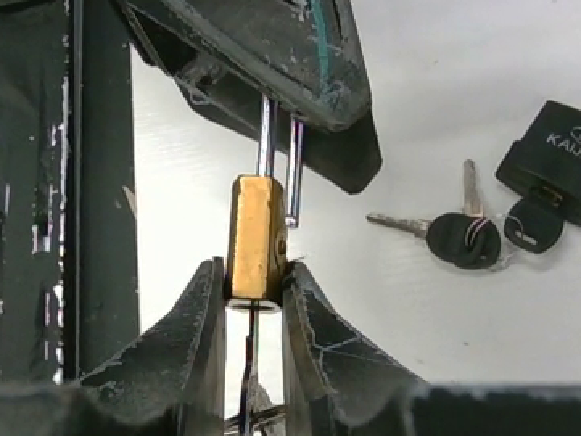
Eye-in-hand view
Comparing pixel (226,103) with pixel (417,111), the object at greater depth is pixel (417,111).
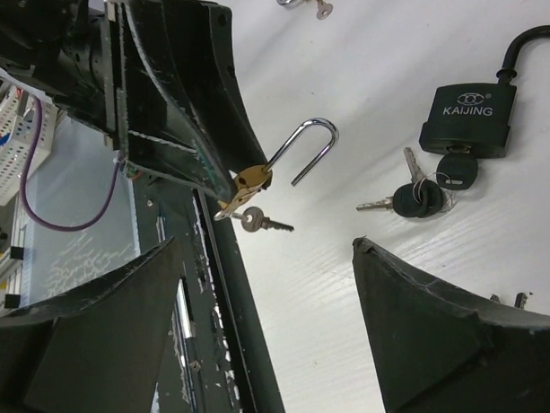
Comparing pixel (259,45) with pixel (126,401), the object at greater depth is pixel (259,45).
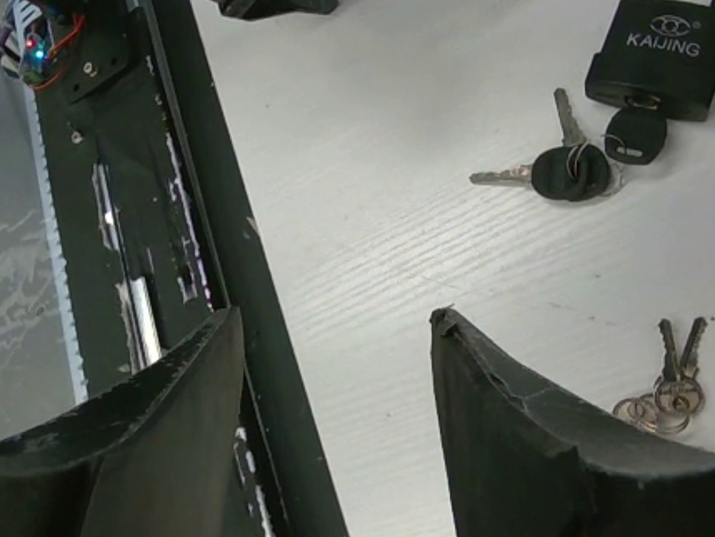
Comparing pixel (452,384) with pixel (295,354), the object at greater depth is pixel (295,354).
